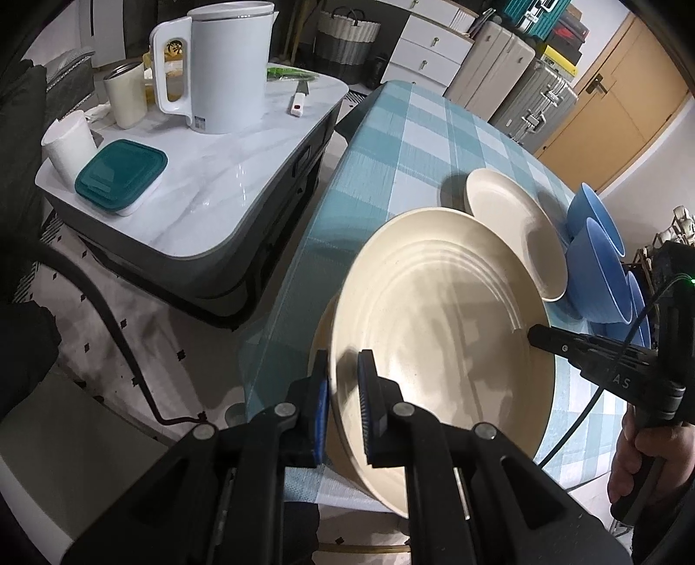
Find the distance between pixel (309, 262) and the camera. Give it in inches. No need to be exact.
8 inches.
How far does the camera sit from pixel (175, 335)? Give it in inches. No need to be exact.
21 inches.
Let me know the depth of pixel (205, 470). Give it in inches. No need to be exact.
2 inches.
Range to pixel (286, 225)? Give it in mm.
703 millimeters.
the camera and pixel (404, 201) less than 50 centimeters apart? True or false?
True.
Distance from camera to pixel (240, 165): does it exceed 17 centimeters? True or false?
True.
